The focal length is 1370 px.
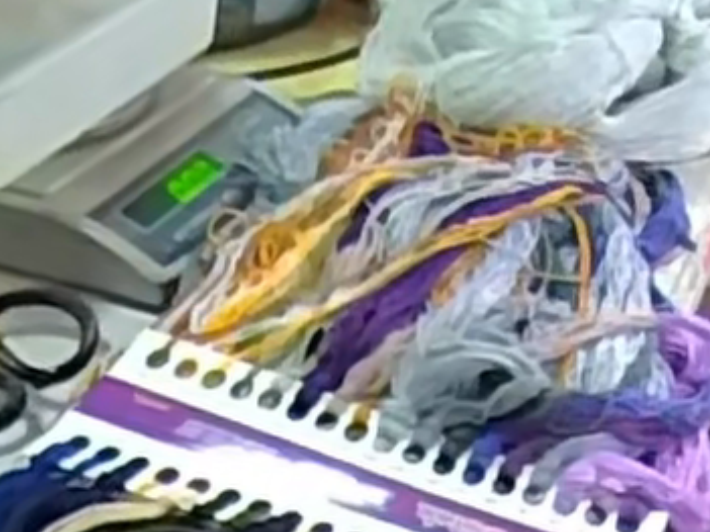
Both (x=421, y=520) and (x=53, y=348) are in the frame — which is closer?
(x=421, y=520)

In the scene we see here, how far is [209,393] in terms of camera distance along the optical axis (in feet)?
1.98

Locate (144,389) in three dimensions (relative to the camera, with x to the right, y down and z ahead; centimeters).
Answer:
(-8.6, 5.2, 60.2)

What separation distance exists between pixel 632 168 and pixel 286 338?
34.4 centimetres

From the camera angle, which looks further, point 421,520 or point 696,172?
point 696,172

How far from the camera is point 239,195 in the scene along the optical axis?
33.66 inches

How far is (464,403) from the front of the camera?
58.9 cm

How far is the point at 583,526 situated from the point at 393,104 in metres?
0.42

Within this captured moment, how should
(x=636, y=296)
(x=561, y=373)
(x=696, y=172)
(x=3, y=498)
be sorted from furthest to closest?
(x=696, y=172) → (x=636, y=296) → (x=561, y=373) → (x=3, y=498)

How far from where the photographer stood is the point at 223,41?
1.11 metres

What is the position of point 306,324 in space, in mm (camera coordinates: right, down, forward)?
(-21, 27, 636)

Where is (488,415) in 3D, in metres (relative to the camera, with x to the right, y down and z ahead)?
(0.057, 0.064, 0.582)

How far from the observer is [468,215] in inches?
28.60

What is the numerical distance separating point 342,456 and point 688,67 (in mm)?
517

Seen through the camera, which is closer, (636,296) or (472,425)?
(472,425)

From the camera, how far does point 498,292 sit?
2.173 feet

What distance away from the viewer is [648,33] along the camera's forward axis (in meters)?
0.94

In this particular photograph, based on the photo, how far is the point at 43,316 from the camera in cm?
79.7

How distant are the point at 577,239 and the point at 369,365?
0.17m

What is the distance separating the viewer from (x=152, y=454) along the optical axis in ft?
1.87

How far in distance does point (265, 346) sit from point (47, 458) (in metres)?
0.11

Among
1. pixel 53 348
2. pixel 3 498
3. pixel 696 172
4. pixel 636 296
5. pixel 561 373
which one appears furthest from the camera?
pixel 696 172

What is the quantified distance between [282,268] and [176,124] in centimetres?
22.7
